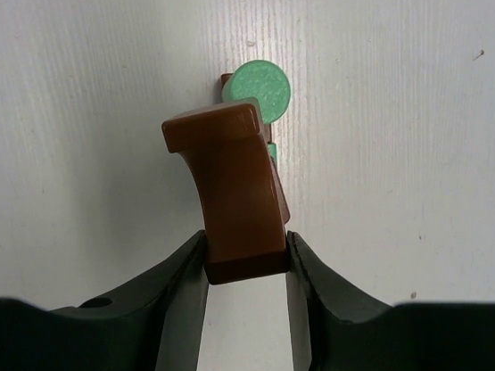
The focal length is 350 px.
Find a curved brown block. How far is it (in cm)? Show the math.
Location: (219, 141)
Endpoints: (207, 108), (255, 276)
Apparent size = √((255 − 207)² + (276 − 108)²) = 175 px
Physical size ≈ 6.1 cm
Distance = focal length × physical size ÷ apparent size = 350 × 6.1 ÷ 175 = 12.2 cm
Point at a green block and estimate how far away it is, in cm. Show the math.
Location: (259, 78)
Endpoints: (234, 73), (287, 104)
Apparent size = √((287 − 234)² + (104 − 73)²) = 61 px
Physical size ≈ 2.8 cm
Distance = focal length × physical size ÷ apparent size = 350 × 2.8 ÷ 61 = 16.1 cm
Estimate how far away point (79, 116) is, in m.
0.232
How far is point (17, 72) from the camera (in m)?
0.219
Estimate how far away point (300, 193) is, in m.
0.271
